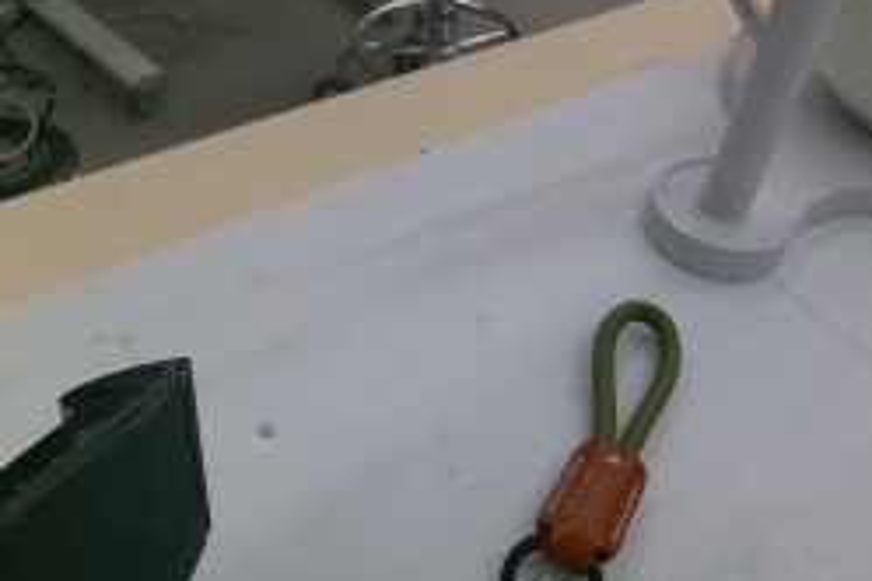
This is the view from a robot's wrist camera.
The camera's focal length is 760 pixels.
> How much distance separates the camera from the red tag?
about 21.2cm
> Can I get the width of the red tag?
about 2.2cm
